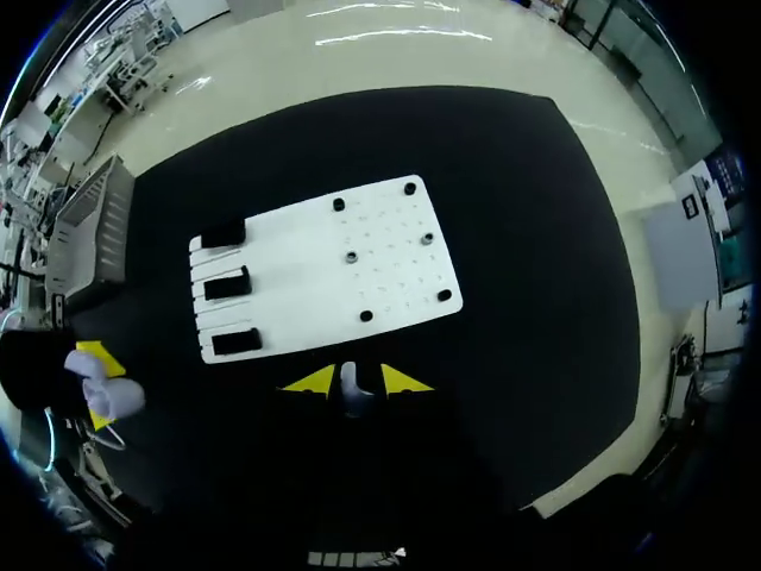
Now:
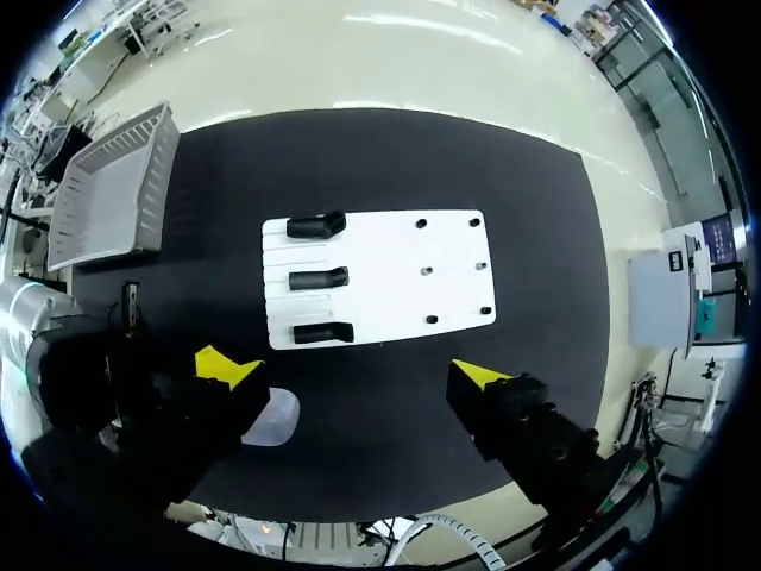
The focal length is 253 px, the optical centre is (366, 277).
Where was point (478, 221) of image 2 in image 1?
[414, 186]
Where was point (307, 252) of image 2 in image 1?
[226, 261]
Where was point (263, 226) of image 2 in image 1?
[190, 243]
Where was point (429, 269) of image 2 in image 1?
[354, 255]
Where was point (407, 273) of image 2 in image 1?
[327, 264]
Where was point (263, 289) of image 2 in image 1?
[193, 304]
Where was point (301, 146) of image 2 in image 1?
[223, 161]
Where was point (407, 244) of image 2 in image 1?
[323, 231]
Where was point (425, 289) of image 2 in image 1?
[352, 280]
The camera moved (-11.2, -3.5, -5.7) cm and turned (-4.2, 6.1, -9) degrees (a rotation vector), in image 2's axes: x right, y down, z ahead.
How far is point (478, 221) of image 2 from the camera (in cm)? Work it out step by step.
Same point in image 1: (414, 186)
Lens distortion: too large to triangulate
Estimated depth ≈ 31.8 cm
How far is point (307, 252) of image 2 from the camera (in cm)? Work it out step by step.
Same point in image 1: (226, 261)
Lens distortion: too large to triangulate
Estimated depth ≈ 29.5 cm
